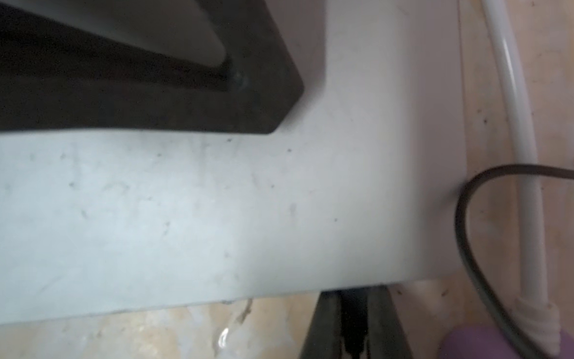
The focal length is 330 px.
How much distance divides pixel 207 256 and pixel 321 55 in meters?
0.057

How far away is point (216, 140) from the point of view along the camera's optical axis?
0.293 ft

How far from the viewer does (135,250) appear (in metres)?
0.092

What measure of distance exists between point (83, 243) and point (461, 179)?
0.099m

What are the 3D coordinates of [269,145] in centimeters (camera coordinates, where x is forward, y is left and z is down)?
(8.9, 0.4, -0.9)

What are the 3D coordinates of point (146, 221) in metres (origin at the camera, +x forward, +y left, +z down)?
(0.091, 0.033, 0.009)

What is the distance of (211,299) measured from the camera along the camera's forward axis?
0.092 meters

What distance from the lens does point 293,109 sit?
0.288 feet

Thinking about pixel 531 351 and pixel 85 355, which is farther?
pixel 85 355

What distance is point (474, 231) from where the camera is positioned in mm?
100

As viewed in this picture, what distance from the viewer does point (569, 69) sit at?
95mm

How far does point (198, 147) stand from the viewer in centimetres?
8.9

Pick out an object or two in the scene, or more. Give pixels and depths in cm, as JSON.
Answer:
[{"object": "black charger plug", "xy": [353, 322], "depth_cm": 9.6}]

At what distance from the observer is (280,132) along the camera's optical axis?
89 mm

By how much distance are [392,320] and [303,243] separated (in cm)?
2.9

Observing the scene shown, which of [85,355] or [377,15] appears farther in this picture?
[85,355]

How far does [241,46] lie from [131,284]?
61mm
